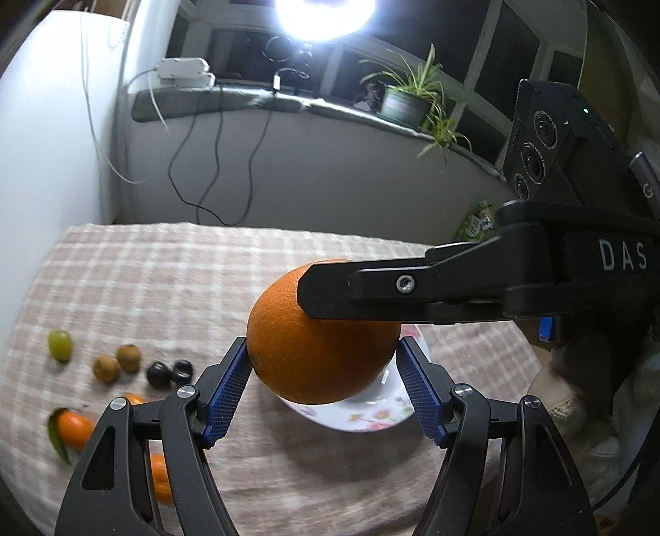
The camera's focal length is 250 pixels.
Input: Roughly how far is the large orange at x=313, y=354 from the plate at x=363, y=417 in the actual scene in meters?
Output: approx 0.143 meters
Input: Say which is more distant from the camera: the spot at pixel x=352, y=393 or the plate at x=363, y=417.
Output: The plate at x=363, y=417 is farther.
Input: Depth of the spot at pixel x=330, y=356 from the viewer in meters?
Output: About 0.087 meters from the camera.
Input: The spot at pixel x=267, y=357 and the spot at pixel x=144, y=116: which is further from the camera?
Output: The spot at pixel x=144, y=116.
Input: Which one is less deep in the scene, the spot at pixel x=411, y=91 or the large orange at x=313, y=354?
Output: The large orange at x=313, y=354 is closest.
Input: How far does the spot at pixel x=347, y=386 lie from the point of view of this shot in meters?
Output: Somewhere near 0.092 meters.
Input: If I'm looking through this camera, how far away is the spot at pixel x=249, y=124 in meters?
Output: 0.491 meters or so.
